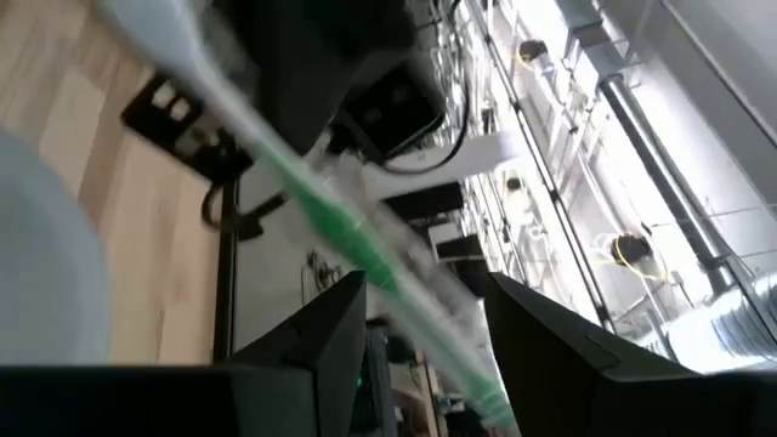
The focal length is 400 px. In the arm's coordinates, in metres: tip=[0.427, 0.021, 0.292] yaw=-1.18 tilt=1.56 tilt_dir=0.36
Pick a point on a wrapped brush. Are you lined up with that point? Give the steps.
Wrapped brush: at (366, 262)
Going straight down, the gripper lands at: (112, 363)
Error right in the picture: about -0.008 m, ignoring height (the point only appears right of the landing spot because of the viewpoint)
Error up in the picture: about 0.008 m
Picture right, in the arm's axes = (cos(yaw), sin(yaw)) = (cos(-1.18), sin(-1.18)) = (0.381, -0.925)
Picture up, in the arm's axes = (-sin(yaw), cos(yaw)) = (0.925, 0.381)
Move = error right * picture right + error up * picture up = -0.008 * (0.381, -0.925) + 0.008 * (0.925, 0.381) = (0.004, 0.010) m
Target = tip + move = (0.427, 0.021) + (0.004, 0.010) = (0.431, 0.031) m
Length of the move = sqrt(0.004^2 + 0.010^2) = 0.011 m
Lined up (within 0.02 m)? 0.011 < 0.02, so yes
